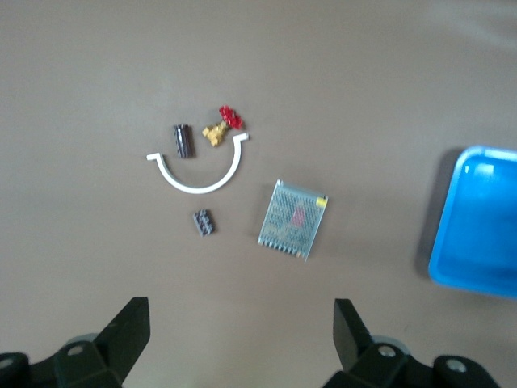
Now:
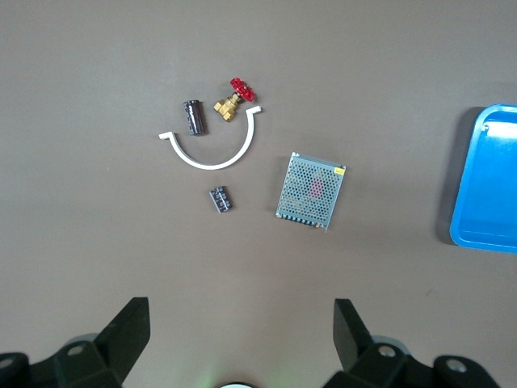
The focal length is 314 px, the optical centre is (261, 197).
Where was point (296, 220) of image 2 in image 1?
[277, 247]
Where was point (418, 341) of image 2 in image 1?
hidden
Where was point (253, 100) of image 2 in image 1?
[241, 128]
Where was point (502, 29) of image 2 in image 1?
[483, 76]
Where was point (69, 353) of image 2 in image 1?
on the gripper
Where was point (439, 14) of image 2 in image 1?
[423, 58]
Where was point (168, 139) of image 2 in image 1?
[155, 160]
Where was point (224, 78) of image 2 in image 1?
[215, 105]
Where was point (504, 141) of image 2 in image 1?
[484, 181]
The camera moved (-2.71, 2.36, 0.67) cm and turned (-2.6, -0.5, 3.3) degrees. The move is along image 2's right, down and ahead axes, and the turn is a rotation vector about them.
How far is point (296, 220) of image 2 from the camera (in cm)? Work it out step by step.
In image 1: (277, 247)
Lens distortion: small
With the camera's turn undone = (277, 247) rotated by (2.6, 0.5, -3.3) degrees = (282, 231)
Shift in x = 282 − 296 = -14 px
Pixels from centre = 282 − 261 = 21 px
Depth = (focal length × move right − pixels from centre × move ahead) ÷ shift = (314 × (-2.71) − 21 × 0.67) ÷ (-14) = (-850.94 − 14.07) ÷ (-14) = -865.01 ÷ (-14) = 61.8 cm
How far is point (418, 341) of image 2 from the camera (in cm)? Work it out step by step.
In image 1: hidden, so can't triangulate
Depth by eye ≈ 66.5 cm
